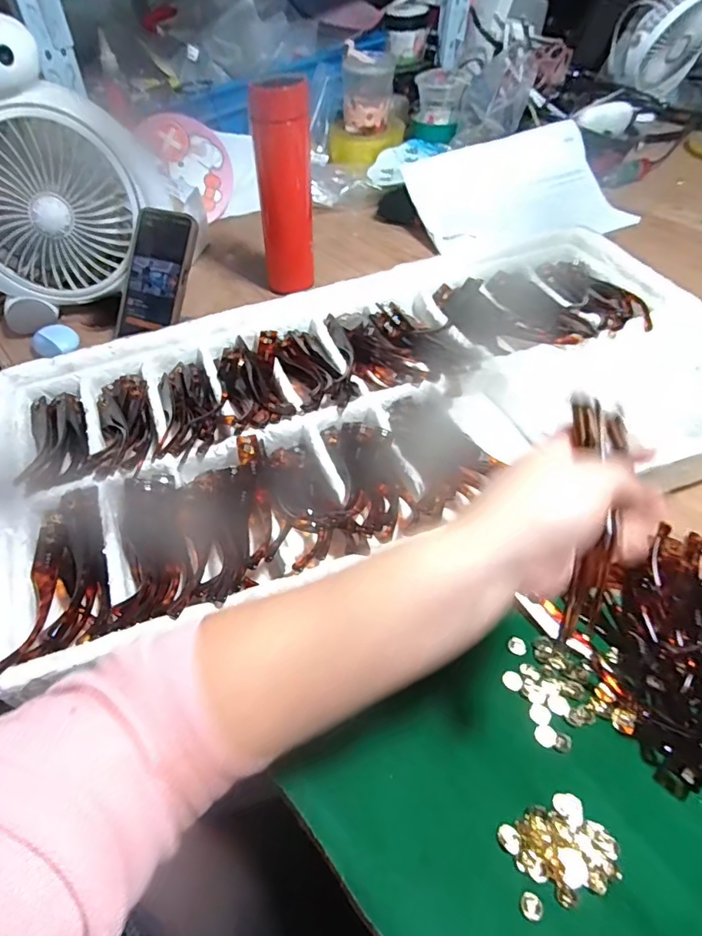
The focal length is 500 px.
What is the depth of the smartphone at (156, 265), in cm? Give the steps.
Opposite edges: (171, 211), (146, 332)
True size across the view ≈ 14.5 cm
Size in the image = √((171 − 146)² + (332 − 211)²) = 124 px
Distance from the camera = focal length × true size / size in the image = 500 × 14.5 / 124 = 58.5 cm
